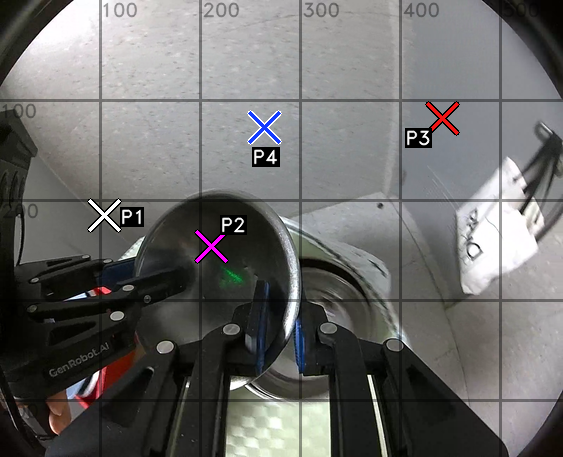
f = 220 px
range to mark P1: 1086mm
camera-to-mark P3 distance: 624mm
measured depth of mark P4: 927mm
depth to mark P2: 157mm
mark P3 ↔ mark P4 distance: 839mm
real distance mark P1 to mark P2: 1449mm
